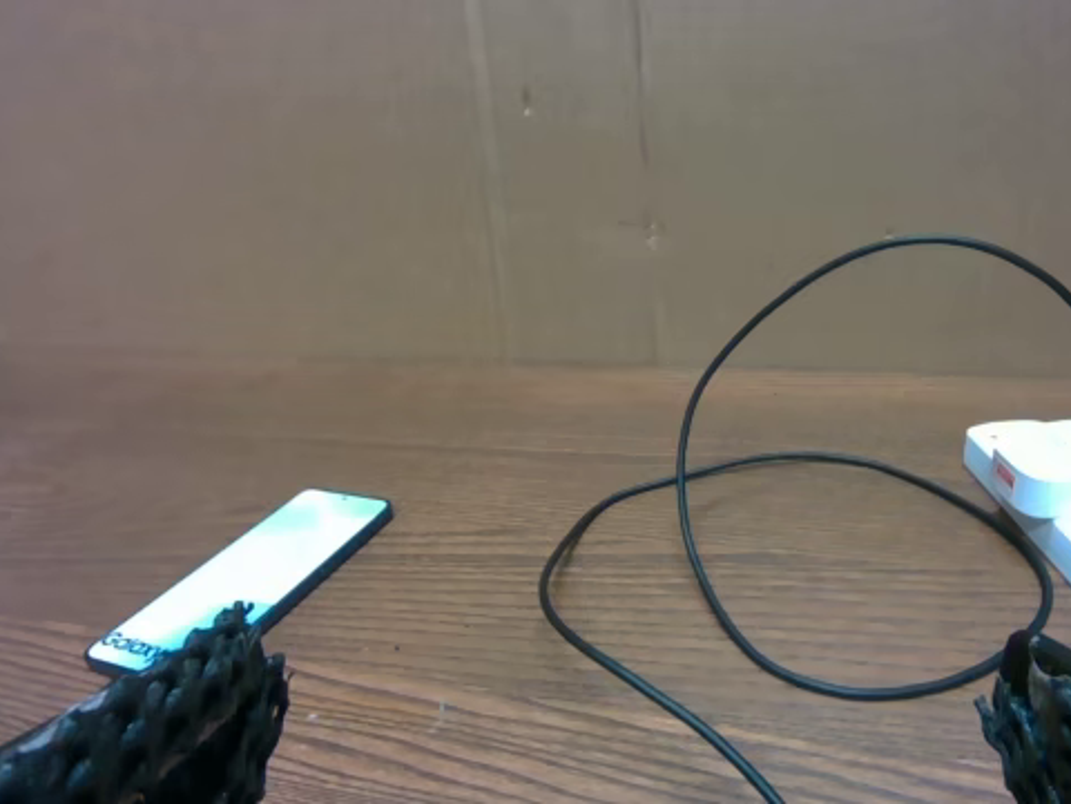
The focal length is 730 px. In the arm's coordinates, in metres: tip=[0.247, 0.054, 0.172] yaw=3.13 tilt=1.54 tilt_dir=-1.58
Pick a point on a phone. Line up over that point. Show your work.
Phone: pixel (268, 568)
Going straight down, the gripper lands: below the image
Error right in the image ≈ -0.232 m
Error up in the image ≈ 0.256 m
Image right, in the arm's axes = (cos(yaw), sin(yaw)) = (cos(3.13), sin(3.13)) = (-1.000, 0.012)
Image up, in the arm's axes = (-sin(yaw), cos(yaw)) = (-0.012, -1.000)
Move = error right × image right + error up × image up = -0.232 × (-1.000, 0.012) + 0.256 × (-0.012, -1.000) = (0.229, -0.259) m
Goal = tip + move = (0.247, 0.054) + (0.229, -0.259) = (0.476, -0.205) m
Distance to move = √(0.229² + (-0.259)²) = 0.346 m
Lined up before moving (within 0.02 m)? 0.346 ≥ 0.02, so no
